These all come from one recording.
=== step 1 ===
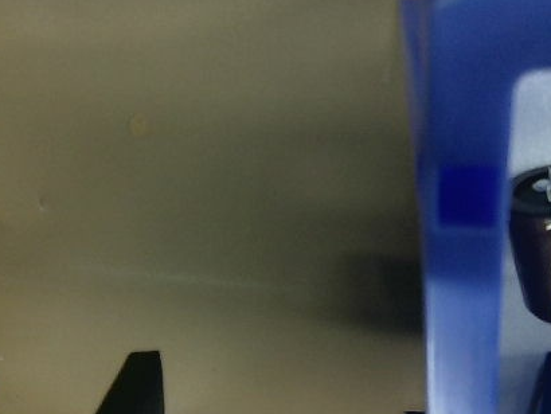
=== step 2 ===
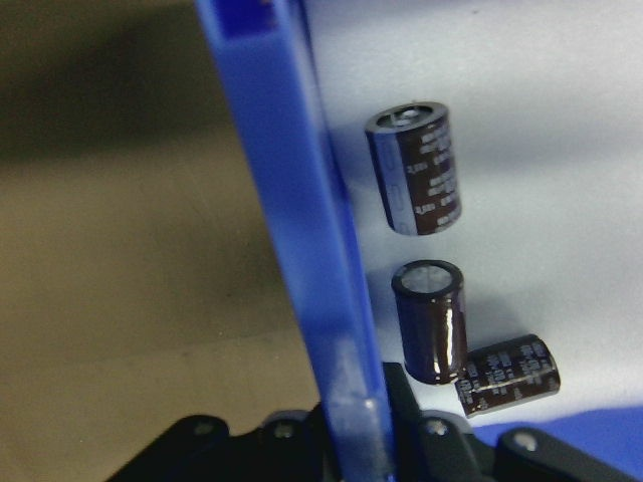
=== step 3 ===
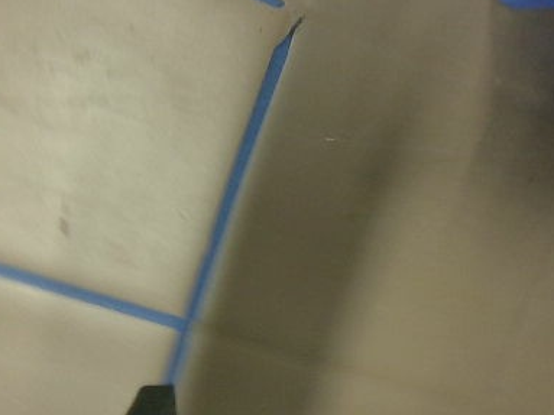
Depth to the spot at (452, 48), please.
around 17.5 inches

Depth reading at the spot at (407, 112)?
around 17.9 inches

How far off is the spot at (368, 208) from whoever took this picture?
around 18.6 inches

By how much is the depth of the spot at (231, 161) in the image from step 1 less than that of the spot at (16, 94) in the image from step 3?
8.0 inches

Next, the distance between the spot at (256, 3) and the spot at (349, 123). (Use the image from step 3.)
around 4.0 inches

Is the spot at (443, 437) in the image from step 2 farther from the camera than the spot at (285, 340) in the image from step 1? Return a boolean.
false

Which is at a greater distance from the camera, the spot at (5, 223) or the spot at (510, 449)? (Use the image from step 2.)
the spot at (5, 223)

